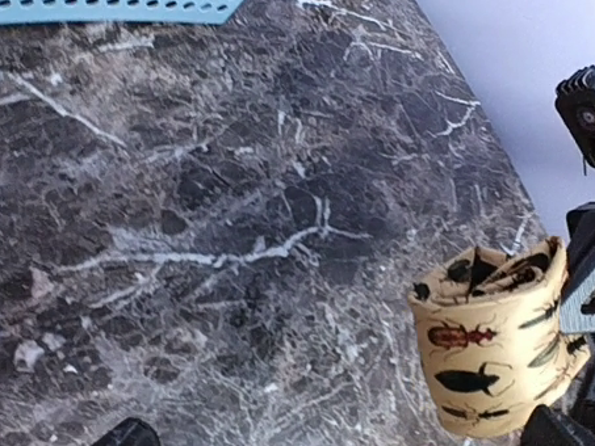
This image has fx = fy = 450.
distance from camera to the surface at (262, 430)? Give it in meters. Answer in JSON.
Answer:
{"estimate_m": 0.239}
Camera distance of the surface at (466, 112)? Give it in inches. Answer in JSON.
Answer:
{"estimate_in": 21.9}
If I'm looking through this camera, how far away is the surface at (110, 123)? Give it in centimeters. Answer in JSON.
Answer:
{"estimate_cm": 25.5}
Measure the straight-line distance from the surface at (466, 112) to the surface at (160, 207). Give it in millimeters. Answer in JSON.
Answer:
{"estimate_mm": 449}
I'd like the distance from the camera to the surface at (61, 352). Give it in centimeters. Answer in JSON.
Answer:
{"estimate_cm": 19.4}
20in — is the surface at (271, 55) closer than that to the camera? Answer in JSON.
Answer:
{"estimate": true}
